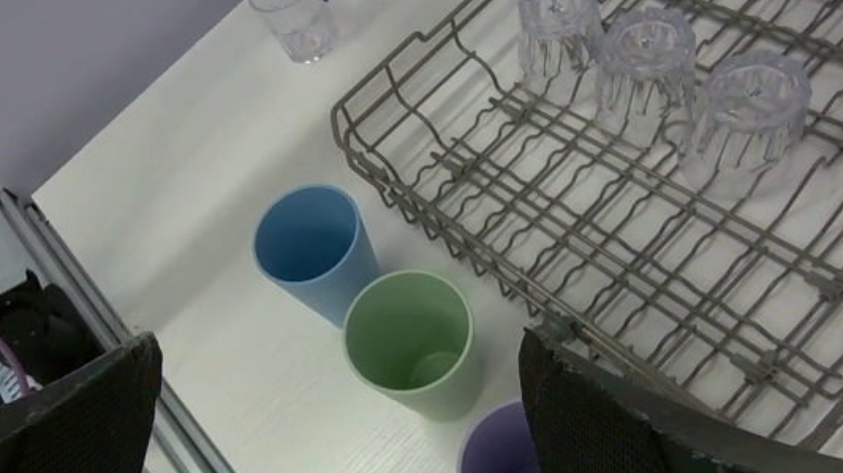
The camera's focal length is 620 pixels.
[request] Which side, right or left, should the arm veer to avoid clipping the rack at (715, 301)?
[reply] Left.
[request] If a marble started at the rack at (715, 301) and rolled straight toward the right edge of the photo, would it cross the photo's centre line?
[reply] No.
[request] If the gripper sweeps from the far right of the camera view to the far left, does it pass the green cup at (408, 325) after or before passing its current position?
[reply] Before.
